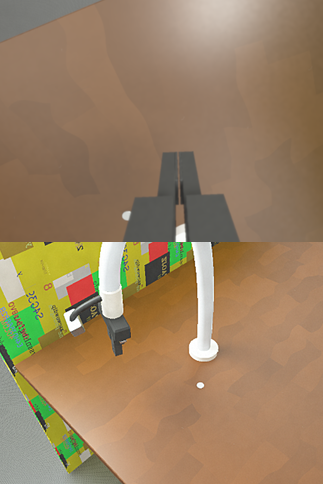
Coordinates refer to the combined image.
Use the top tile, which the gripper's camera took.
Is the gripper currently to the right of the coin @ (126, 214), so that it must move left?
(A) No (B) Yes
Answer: (B)
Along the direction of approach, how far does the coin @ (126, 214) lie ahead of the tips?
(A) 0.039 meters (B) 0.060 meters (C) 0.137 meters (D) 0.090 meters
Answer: (C)
